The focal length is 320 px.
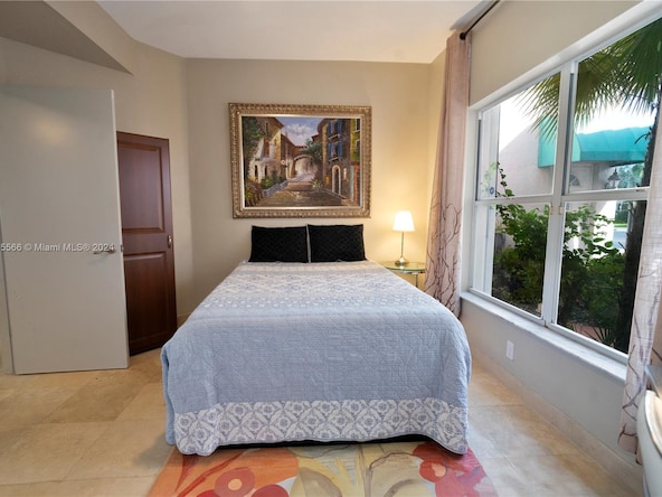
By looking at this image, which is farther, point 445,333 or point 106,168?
point 106,168

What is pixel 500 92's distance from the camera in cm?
237

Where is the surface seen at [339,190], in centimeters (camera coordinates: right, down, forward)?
(9, -62, 347)

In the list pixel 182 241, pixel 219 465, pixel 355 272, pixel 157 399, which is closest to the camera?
pixel 219 465

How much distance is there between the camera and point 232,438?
1564 millimetres

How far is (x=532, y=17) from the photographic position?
1.97 meters

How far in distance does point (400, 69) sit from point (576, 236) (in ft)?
8.05

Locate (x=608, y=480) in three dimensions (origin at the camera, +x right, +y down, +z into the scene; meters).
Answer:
(1.24, 1.04, 1.44)

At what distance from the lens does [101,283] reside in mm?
2413

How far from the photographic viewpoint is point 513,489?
1385 mm

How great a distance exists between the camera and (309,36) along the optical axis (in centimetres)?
281

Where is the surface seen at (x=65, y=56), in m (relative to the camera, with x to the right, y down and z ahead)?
(-2.10, -1.51, 2.50)

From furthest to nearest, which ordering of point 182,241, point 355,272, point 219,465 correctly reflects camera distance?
point 182,241
point 355,272
point 219,465

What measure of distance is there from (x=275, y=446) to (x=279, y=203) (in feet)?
7.67

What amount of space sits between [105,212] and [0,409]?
1.38 meters

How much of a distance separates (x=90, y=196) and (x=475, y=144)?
10.3 feet

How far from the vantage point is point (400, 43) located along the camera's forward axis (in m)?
2.93

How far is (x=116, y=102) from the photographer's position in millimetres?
2734

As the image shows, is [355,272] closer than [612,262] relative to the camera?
No

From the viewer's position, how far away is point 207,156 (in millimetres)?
3319

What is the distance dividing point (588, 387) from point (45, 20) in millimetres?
3816

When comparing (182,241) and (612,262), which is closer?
(612,262)

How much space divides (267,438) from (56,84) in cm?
304
